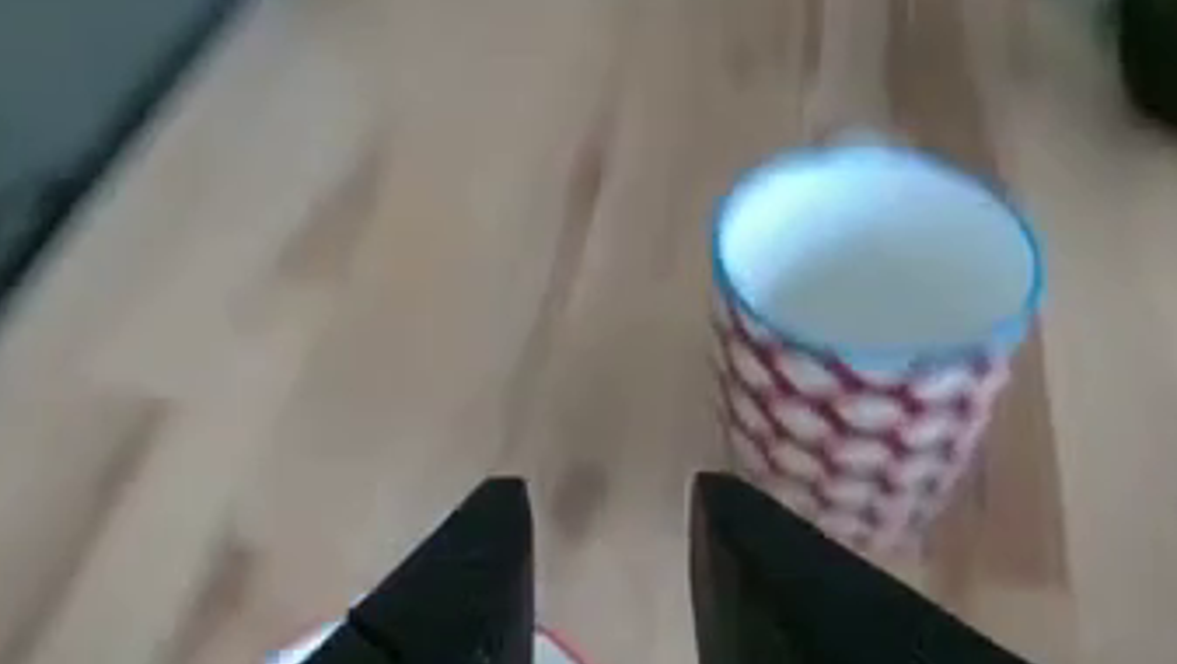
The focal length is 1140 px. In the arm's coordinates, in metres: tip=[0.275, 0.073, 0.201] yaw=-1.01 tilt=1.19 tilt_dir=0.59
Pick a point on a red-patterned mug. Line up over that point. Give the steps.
Red-patterned mug: at (874, 246)
Going straight down, the gripper lands: below the picture
Error right in the picture ≈ 0.088 m
Error up in the picture ≈ 0.196 m
Picture right, in the arm's axes = (cos(yaw), sin(yaw)) = (cos(-1.01), sin(-1.01)) = (0.532, -0.847)
Picture up, in the arm's axes = (-sin(yaw), cos(yaw)) = (0.847, 0.532)
Move = error right * picture right + error up * picture up = 0.088 * (0.532, -0.847) + 0.196 * (0.847, 0.532) = (0.213, 0.030) m
Target = tip + move = (0.275, 0.073) + (0.213, 0.030) = (0.488, 0.103) m
Distance to move = sqrt(0.213^2 + 0.030^2) = 0.215 m
Lined up before the move (within 0.02 m)? 0.215 >= 0.02, so no
